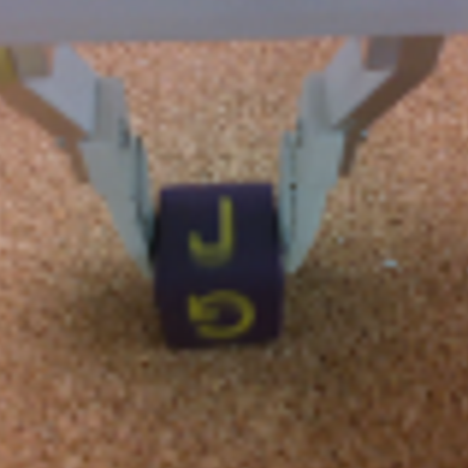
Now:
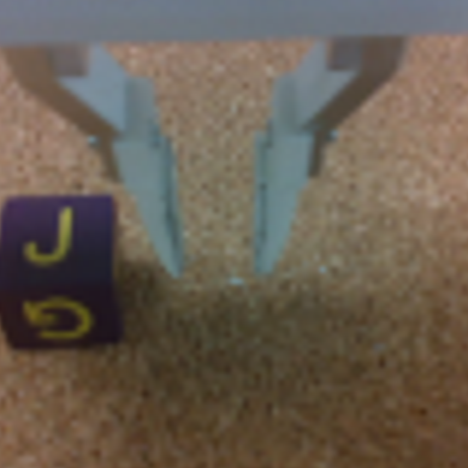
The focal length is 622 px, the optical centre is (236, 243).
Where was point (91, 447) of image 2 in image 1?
[274, 446]
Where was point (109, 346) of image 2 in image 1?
[270, 341]
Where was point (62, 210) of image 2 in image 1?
[221, 199]
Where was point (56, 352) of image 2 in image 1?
[217, 347]
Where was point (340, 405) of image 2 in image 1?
out of view
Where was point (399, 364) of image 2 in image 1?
out of view
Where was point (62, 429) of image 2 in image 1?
[240, 428]
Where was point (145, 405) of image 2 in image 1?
[321, 400]
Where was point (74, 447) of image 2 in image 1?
[256, 446]
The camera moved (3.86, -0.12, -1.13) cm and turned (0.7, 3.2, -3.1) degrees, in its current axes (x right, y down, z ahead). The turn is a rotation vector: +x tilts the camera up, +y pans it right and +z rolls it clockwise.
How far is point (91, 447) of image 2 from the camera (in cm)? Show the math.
In image 1: (274, 446)
Lens distortion: small
Corrected for the turn = (274, 446) rotated by (-0.7, -3.2, 3.1) degrees = (228, 455)
Disparity in x = 228 - 91 = 137 px
Pixels from centre = 228 - 236 = -8 px
Depth = (focal length * move right - pixels from centre * move ahead) / disparity = (622 * 3.86 - (-8) * (-1.13)) / 137 = (2400.92 - 9.04) / 137 = 2391.88 / 137 = 17.5 cm
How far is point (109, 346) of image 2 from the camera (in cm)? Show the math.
In image 1: (270, 341)
Lens distortion: small
Corrected for the turn = (270, 341) rotated by (-0.7, -3.2, 3.1) degrees = (230, 349)
Disparity in x = 230 - 109 = 121 px
Pixels from centre = 230 - 236 = -6 px
Depth = (focal length * move right - pixels from centre * move ahead) / disparity = (622 * 3.86 - (-6) * (-1.13)) / 121 = (2400.92 - 6.78) / 121 = 2394.14 / 121 = 19.8 cm
